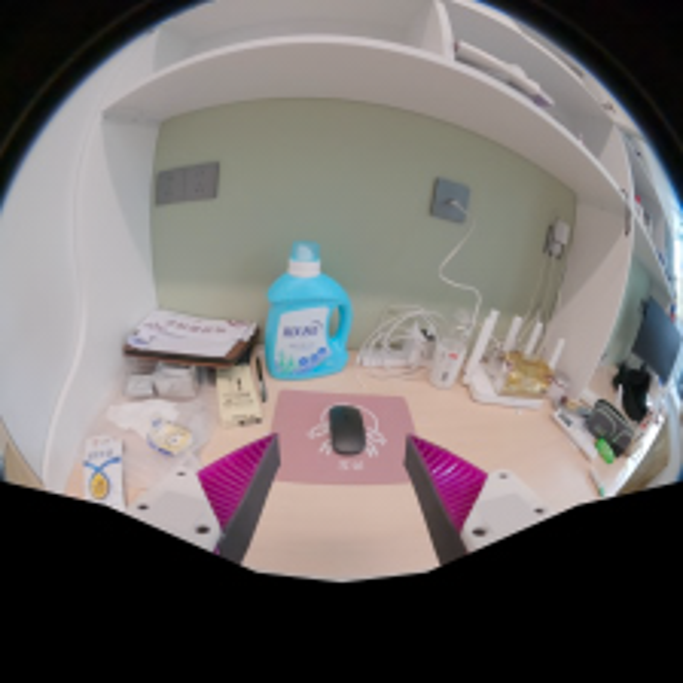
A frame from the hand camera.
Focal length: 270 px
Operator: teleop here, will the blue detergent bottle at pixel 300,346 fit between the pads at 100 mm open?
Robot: No
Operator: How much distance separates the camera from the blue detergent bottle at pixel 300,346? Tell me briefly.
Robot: The range from the camera to the blue detergent bottle at pixel 300,346 is 520 mm.
